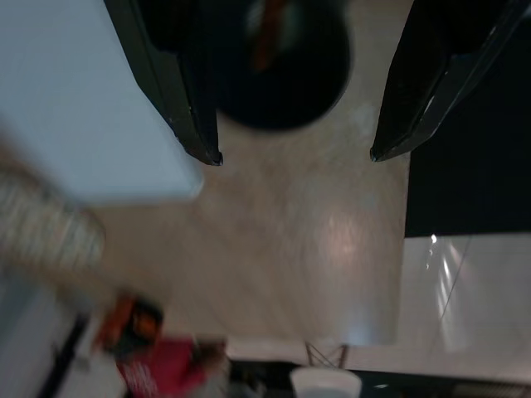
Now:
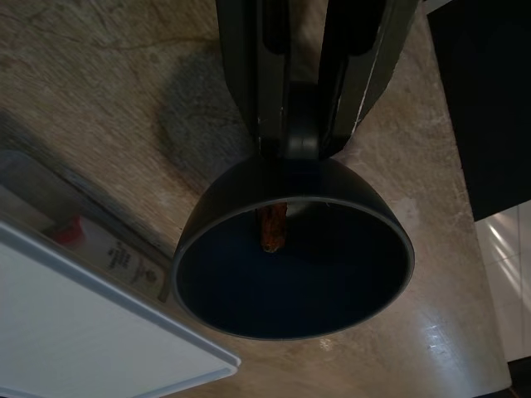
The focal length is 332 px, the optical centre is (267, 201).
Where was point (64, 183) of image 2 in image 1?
out of view
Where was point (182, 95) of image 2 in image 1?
out of view
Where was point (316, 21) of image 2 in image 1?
out of view
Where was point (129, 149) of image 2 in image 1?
out of view
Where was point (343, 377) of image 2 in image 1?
[269, 281]
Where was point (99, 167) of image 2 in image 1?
out of view
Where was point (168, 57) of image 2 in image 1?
out of view
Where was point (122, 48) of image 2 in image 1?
out of view
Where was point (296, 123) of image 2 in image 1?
out of view
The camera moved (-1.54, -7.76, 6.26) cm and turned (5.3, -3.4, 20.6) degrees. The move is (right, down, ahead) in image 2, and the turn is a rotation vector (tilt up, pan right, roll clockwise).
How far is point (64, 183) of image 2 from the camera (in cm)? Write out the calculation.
Same point in image 1: out of view, so can't triangulate
Estimated depth ~ 16.5 cm
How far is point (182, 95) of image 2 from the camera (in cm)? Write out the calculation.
Same point in image 1: out of view, so can't triangulate
Estimated depth ~ 14.4 cm
